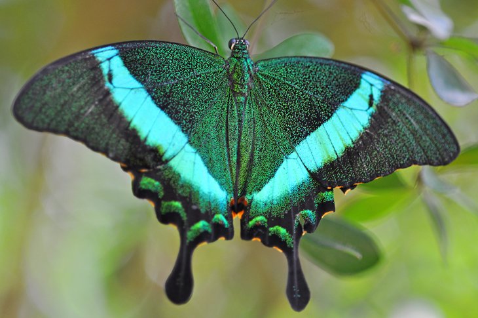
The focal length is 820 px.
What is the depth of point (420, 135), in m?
0.154
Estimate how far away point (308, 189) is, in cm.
16.6
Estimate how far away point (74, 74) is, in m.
0.148
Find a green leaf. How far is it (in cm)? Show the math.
Pixel: (340, 248)
Endpoints: (302, 238), (379, 257)
Apparent size = √((379 - 302)² + (257 - 238)²) = 79 px
Physical size ≈ 1.7 cm
Depth = focal length × physical size / apparent size = 820 × 1.7 / 79 = 17.6 cm
